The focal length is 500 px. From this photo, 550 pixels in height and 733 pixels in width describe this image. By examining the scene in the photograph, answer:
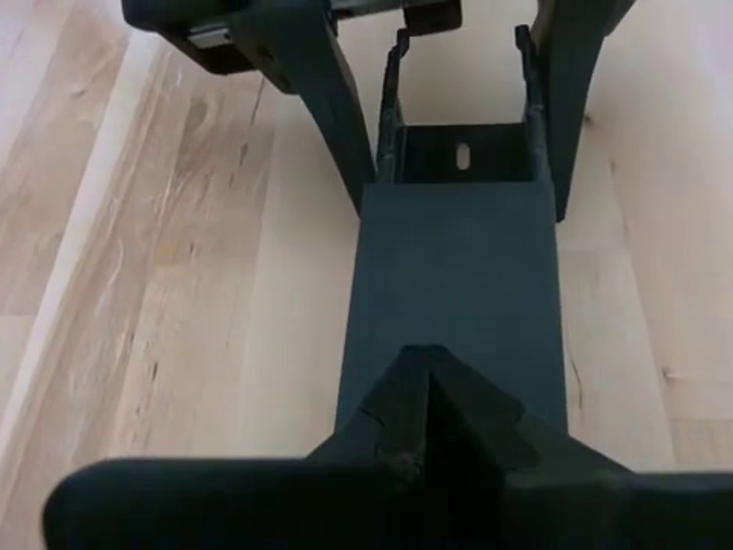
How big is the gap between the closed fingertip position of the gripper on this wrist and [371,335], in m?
0.01

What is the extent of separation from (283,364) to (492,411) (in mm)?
104

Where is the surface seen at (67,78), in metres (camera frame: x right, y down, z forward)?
(-0.152, -0.100, 0.251)

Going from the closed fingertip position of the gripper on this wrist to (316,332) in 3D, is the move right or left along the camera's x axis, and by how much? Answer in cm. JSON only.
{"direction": "left", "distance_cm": 2.9}

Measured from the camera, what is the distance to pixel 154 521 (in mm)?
35

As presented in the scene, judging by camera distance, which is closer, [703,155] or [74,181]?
[703,155]

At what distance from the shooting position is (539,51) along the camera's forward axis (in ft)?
0.49

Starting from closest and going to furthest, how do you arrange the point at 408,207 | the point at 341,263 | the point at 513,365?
the point at 513,365 < the point at 408,207 < the point at 341,263

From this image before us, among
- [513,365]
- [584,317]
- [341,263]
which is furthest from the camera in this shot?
[341,263]

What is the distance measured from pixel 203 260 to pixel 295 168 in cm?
5.2

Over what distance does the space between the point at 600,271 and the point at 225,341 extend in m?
0.13

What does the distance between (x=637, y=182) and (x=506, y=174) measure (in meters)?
0.06

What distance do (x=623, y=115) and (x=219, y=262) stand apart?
0.16m

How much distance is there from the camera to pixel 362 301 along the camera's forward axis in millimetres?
115

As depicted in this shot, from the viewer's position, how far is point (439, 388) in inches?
3.29

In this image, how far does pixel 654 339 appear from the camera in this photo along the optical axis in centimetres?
14.7

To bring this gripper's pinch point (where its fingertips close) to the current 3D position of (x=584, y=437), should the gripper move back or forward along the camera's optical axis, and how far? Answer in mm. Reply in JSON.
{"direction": "forward", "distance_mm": 30}

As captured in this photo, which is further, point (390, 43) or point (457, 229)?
point (390, 43)

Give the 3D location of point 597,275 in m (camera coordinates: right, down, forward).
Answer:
(0.076, 0.000, 0.160)

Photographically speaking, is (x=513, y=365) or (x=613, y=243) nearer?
(x=513, y=365)

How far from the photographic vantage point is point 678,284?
0.15m

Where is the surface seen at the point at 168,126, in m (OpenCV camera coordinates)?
(-0.090, -0.068, 0.225)

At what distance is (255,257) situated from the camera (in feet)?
0.61

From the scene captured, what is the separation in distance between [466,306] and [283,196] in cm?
10.9

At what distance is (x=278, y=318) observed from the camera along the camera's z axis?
0.570 ft

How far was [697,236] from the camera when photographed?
16.1 cm

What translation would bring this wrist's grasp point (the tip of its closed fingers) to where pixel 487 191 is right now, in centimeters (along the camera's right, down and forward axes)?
(1.8, -4.0, 1.5)
